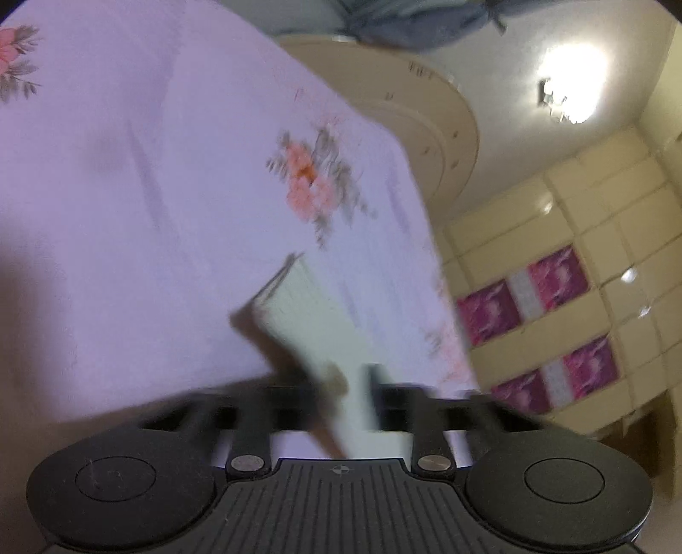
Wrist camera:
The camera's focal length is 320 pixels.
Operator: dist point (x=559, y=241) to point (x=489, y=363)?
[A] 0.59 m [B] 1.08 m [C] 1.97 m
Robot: [B]
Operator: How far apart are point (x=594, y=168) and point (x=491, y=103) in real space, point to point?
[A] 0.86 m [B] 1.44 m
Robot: [B]
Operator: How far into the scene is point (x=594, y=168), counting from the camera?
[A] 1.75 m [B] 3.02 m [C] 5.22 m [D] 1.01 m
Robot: [A]
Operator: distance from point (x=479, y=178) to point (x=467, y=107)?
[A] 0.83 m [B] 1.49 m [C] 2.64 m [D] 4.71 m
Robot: [A]
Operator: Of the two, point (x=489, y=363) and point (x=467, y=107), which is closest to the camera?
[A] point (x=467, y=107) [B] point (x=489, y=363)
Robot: [A]
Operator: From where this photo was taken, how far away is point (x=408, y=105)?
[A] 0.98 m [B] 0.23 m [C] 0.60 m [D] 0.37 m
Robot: [A]
